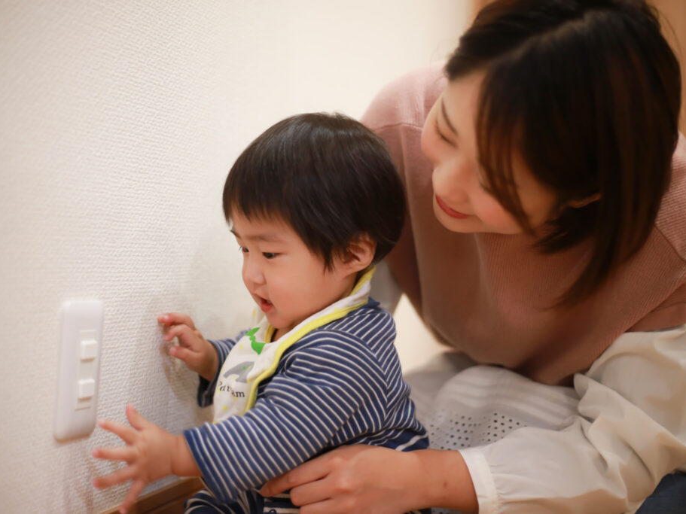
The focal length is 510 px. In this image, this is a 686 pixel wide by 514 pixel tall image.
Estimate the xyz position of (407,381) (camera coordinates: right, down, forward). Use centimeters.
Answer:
(13, 25, 104)

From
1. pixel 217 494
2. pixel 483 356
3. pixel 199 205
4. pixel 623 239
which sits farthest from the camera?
pixel 483 356

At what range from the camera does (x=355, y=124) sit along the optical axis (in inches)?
28.6

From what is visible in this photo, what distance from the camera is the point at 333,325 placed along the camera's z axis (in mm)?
637

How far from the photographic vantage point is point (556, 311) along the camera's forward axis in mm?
800

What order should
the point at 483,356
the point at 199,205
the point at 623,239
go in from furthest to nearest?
1. the point at 483,356
2. the point at 199,205
3. the point at 623,239

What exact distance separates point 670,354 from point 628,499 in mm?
211

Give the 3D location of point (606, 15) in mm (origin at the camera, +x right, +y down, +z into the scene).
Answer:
(280, -256, 543)

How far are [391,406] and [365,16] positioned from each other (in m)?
0.90

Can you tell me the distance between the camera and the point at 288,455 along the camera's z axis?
1.77 feet

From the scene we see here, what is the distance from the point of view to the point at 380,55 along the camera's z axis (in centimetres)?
125

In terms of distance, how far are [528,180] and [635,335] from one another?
35 cm

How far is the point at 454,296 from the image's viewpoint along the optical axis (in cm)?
90

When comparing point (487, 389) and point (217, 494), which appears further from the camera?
point (487, 389)

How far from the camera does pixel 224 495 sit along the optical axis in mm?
520

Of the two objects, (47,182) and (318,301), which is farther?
(318,301)

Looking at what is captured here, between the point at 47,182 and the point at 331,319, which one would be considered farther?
the point at 331,319

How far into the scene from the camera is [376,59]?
123 cm

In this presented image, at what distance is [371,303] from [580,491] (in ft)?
1.22

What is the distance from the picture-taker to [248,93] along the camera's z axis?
0.85m

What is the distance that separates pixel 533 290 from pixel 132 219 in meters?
0.59

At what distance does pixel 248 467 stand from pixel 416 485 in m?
0.24

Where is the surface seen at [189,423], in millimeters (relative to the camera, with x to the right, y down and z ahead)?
(-234, 253, 783)
